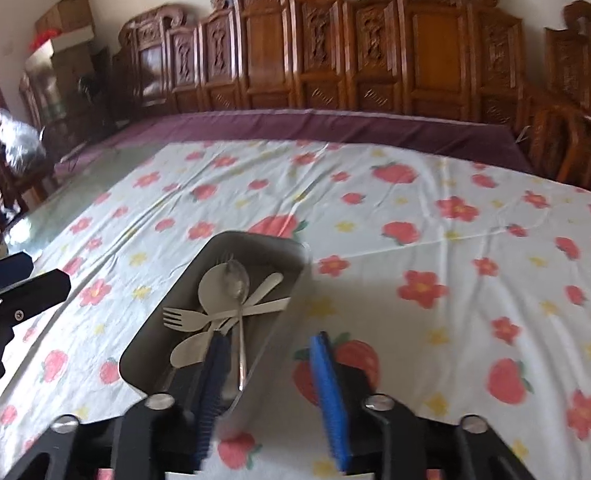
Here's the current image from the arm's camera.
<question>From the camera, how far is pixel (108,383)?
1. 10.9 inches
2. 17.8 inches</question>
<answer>1</answer>
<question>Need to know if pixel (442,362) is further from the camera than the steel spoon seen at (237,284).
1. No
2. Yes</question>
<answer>1</answer>
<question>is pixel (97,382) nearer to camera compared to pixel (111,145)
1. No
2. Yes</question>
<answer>2</answer>
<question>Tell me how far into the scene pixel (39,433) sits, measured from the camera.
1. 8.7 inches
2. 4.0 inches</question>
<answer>1</answer>
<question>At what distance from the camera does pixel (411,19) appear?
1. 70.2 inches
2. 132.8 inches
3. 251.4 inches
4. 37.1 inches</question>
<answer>4</answer>
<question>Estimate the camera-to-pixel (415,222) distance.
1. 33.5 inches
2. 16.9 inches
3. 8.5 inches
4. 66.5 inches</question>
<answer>2</answer>
